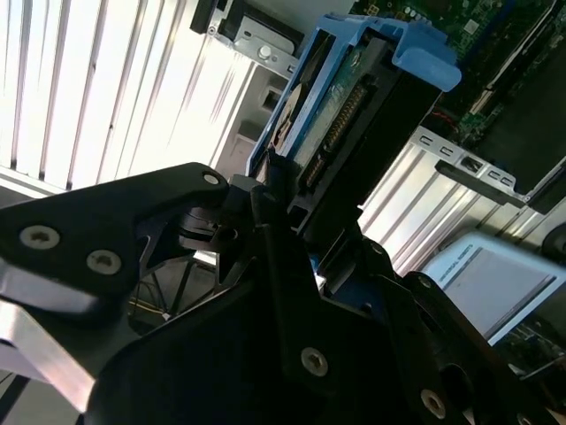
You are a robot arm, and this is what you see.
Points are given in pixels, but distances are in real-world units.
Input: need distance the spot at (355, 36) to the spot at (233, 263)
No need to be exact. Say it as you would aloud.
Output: nine centimetres
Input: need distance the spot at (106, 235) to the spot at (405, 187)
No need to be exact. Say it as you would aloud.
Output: fifty centimetres
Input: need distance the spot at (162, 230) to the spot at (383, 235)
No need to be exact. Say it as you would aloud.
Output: fifty-one centimetres
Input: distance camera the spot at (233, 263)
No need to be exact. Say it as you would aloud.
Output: eleven centimetres
